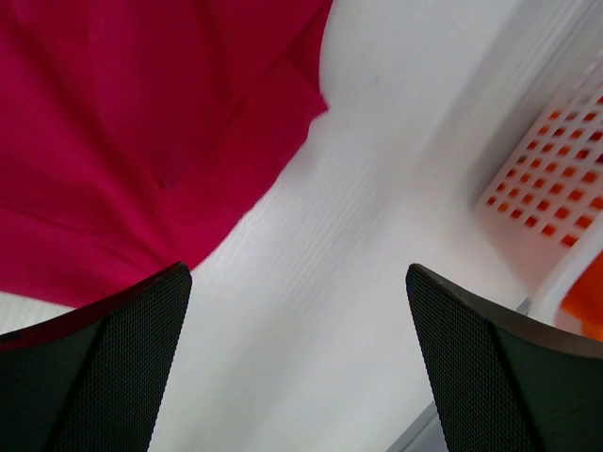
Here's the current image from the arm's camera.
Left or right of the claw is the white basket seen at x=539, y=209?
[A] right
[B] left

[A] right

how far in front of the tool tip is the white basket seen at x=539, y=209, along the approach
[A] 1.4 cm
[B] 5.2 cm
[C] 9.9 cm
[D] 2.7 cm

[B] 5.2 cm

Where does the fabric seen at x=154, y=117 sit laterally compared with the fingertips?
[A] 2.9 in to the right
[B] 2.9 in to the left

[B] 2.9 in to the left

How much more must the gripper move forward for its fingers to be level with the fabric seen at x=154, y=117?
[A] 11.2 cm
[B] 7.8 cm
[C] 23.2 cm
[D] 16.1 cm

[B] 7.8 cm

